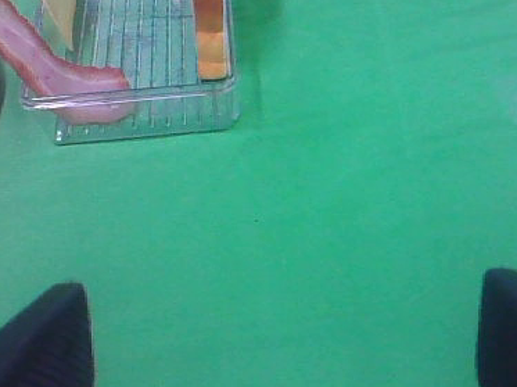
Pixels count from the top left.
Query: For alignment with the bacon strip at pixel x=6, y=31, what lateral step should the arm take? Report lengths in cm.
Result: 15 centimeters to the left
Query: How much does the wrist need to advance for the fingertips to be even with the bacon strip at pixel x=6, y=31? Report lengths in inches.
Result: 12 inches
